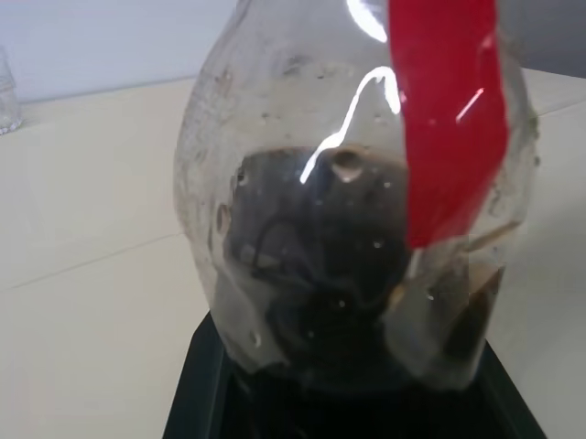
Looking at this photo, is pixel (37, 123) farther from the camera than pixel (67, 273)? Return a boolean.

True

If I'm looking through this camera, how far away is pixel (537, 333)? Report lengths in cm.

16.0

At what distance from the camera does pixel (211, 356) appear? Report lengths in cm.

6.4

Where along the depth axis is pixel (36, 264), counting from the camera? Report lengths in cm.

20.0

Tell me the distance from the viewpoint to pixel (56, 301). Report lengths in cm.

17.8

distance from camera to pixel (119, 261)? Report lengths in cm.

20.2

